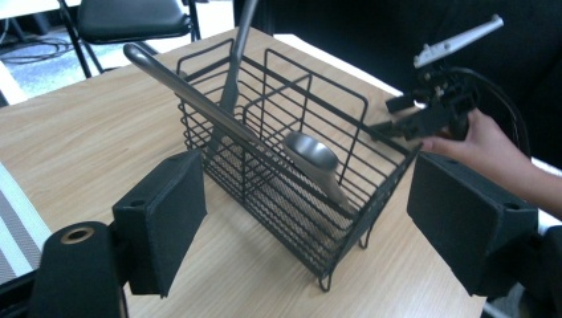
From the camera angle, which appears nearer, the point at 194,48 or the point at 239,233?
the point at 239,233

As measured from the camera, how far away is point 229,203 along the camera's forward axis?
320 millimetres

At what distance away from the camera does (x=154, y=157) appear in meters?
0.357

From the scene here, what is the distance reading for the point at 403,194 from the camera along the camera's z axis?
348 mm

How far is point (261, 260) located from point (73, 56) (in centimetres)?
179.7

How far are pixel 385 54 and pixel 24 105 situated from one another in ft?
4.160

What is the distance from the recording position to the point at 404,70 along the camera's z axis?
4.083 ft

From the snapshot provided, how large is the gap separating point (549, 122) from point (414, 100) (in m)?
0.910

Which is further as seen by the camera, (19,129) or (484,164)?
(19,129)

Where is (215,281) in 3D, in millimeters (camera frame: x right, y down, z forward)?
(-59, 112, 262)

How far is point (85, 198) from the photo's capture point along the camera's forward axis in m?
0.309

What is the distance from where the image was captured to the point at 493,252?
6.9 cm

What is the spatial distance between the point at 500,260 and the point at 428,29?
1.267m

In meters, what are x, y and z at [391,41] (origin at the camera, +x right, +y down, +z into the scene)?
(0.481, -0.502, 1.224)

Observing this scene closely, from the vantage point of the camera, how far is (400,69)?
125.6 centimetres

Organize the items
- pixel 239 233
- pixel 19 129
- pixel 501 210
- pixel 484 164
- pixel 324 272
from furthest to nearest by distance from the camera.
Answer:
pixel 19 129 > pixel 484 164 > pixel 239 233 > pixel 324 272 > pixel 501 210

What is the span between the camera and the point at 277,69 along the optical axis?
527mm
